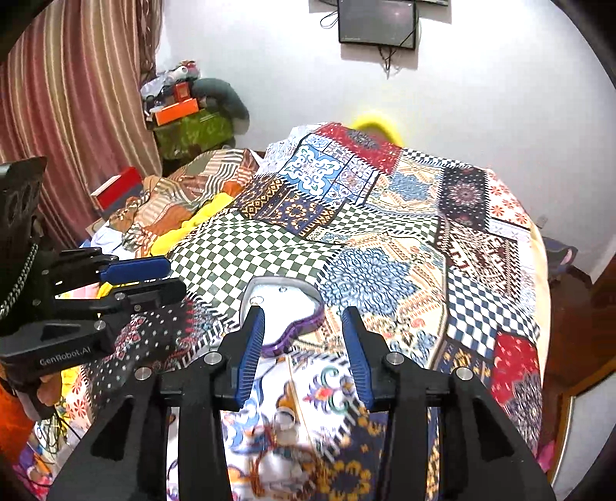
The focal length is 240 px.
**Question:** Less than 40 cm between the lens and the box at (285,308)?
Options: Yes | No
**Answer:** Yes

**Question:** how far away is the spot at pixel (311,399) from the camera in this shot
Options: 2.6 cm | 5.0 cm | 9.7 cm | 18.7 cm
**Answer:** 18.7 cm

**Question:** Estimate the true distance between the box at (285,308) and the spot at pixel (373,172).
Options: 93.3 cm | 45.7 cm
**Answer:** 45.7 cm

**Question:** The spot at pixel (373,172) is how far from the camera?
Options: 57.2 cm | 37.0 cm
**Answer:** 57.2 cm

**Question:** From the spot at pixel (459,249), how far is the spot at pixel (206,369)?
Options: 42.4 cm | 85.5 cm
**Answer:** 42.4 cm

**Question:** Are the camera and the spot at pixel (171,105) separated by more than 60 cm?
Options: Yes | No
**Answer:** Yes

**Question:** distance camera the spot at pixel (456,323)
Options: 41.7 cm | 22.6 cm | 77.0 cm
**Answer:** 22.6 cm

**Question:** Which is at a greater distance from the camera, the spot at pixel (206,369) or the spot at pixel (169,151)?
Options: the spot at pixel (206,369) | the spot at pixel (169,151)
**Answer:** the spot at pixel (169,151)

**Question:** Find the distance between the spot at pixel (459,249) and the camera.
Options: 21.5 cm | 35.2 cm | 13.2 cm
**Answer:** 35.2 cm

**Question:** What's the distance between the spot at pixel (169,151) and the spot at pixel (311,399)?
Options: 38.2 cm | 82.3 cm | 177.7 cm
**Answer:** 177.7 cm

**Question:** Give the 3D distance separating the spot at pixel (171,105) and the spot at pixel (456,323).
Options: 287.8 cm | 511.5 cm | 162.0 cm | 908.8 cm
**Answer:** 162.0 cm

